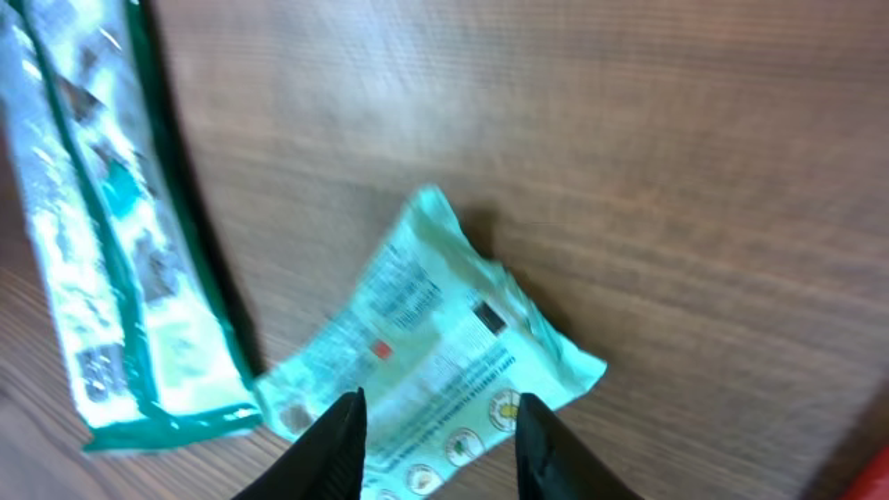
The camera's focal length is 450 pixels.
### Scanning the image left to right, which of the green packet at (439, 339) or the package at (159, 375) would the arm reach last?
the green packet

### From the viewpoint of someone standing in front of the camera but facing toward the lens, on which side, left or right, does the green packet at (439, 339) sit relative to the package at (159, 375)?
left

